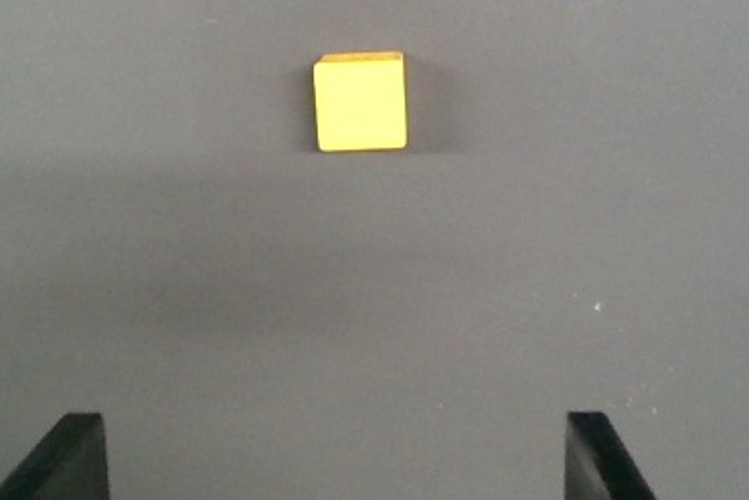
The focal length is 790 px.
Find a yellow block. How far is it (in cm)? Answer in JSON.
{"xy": [359, 88], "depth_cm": 44.0}
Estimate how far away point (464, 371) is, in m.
0.533
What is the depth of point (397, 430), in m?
0.545
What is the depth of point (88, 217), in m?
0.517
